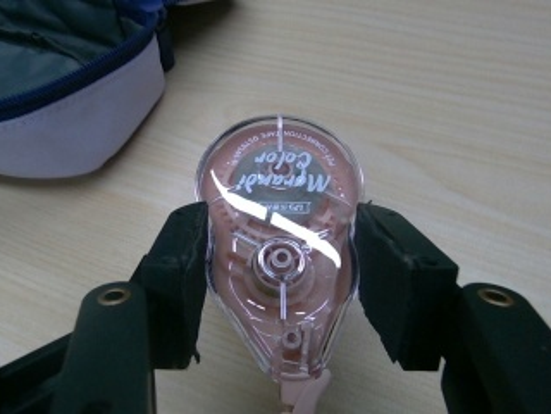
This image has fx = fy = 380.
The straight-line distance between the correction tape @ (279, 247) and the pencil case @ (31, 130) is 0.112 m.
The scene depth at the correction tape @ (279, 247) is 0.089 m.
Point (297, 344) lies at roughly 0.082 m from the camera.
The pencil case @ (31, 130) sits 0.136 m from the camera.
Relative to the camera, point (195, 68) is deeper than point (274, 250) by 0.134 m.
The depth of point (546, 69) is 0.228 m.
